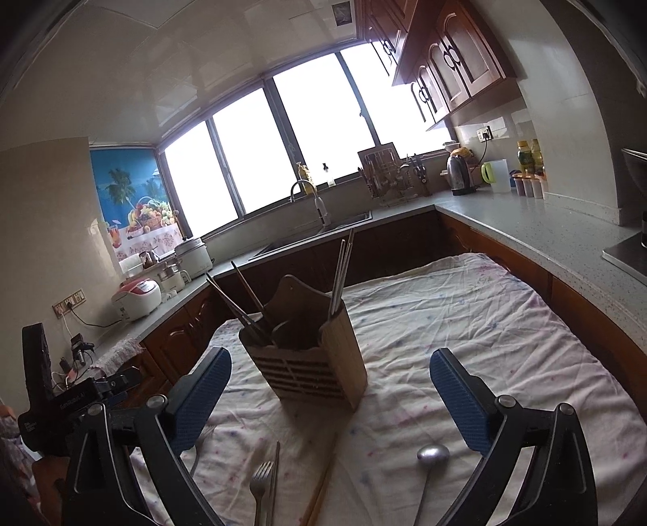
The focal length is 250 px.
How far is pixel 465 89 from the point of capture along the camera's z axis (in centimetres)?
72.8

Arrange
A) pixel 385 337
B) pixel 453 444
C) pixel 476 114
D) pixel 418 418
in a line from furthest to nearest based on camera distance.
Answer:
pixel 476 114, pixel 385 337, pixel 418 418, pixel 453 444

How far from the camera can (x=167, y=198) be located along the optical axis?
6.745ft

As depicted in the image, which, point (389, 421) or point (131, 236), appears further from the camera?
point (131, 236)

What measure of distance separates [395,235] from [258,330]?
1.069 meters

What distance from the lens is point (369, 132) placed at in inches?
68.65

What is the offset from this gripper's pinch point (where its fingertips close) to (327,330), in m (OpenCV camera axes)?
(-0.002, 0.023, 0.146)

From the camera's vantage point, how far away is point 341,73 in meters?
1.575

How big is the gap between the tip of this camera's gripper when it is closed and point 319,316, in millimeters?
202

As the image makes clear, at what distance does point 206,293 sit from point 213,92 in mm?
1792

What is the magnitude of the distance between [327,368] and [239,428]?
19.7 cm

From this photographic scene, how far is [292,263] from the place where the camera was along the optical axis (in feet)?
4.646

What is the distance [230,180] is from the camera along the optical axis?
2.040m

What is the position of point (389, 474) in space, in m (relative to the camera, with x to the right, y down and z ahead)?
(0.065, 0.209, 0.199)

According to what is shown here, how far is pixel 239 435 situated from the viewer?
1.018ft

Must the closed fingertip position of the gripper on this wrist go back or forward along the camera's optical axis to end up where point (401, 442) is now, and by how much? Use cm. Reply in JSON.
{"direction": "forward", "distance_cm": 10.3}

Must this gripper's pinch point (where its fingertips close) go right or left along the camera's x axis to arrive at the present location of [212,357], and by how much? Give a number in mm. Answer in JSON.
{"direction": "left", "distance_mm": 51}

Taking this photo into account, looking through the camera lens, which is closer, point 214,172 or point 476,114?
point 476,114

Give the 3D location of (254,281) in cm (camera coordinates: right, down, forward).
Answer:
(-45.5, 2.3, 149.7)

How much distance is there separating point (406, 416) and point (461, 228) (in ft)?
2.703

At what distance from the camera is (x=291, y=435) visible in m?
0.292

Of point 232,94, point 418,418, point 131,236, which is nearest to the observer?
point 418,418

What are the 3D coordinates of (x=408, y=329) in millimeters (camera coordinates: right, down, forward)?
(145, 95, 429)

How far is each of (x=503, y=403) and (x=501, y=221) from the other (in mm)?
743

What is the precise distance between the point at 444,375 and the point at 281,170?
2160 millimetres

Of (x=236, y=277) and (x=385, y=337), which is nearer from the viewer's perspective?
(x=385, y=337)

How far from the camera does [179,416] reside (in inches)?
2.44
